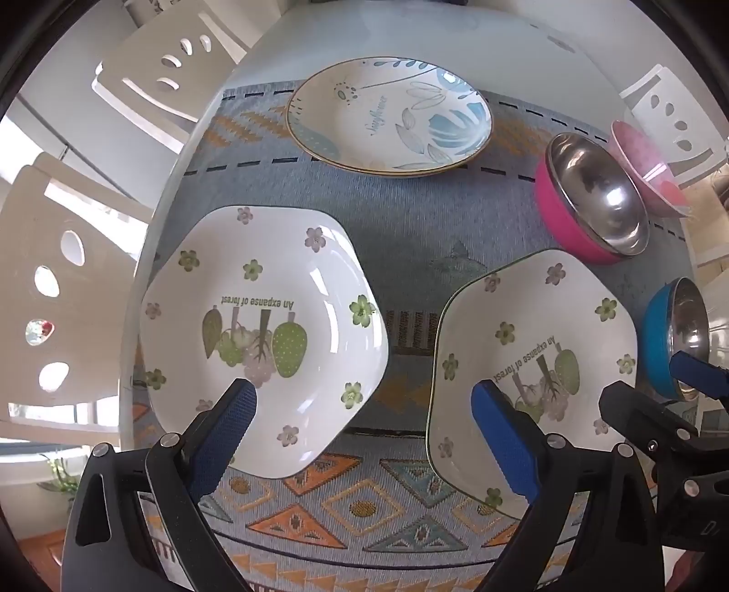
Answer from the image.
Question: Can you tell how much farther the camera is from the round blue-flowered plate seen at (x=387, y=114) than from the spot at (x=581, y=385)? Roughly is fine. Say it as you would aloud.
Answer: Three inches

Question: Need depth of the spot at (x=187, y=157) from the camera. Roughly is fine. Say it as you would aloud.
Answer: Ten inches

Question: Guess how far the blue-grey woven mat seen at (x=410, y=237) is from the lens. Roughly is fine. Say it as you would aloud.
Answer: Eight inches

